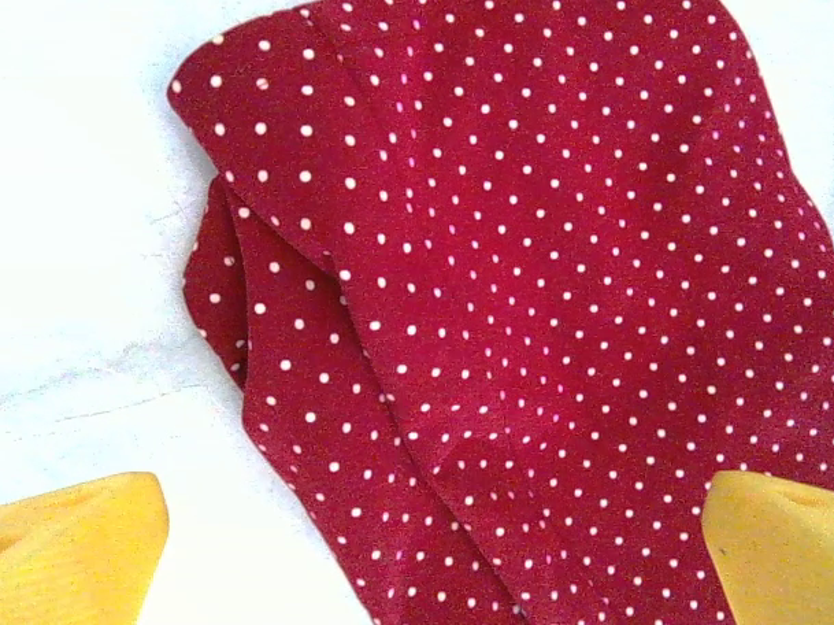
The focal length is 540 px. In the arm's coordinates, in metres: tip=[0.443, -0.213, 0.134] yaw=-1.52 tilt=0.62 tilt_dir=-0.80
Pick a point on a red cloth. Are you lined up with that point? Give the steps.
Red cloth: pixel (518, 283)
Going straight down, the gripper lands at: (304, 397)
Offset right in the picture ≈ 0.083 m
Offset up in the picture ≈ 0.034 m
Picture right, in the arm's axes = (cos(yaw), sin(yaw)) = (cos(-1.52), sin(-1.52)) = (0.051, -0.999)
Picture up, in the arm's axes = (-sin(yaw), cos(yaw)) = (0.999, 0.051)
Move = offset right × picture right + offset up × picture up = 0.083 × (0.051, -0.999) + 0.034 × (0.999, 0.051) = (0.038, -0.081) m
Goal = tip + move = (0.443, -0.213) + (0.038, -0.081) = (0.481, -0.294) m
Length of the move = √(0.038² + (-0.081)²) = 0.089 m
Lined up (within 0.02 m)? 0.089 ≥ 0.02, so no
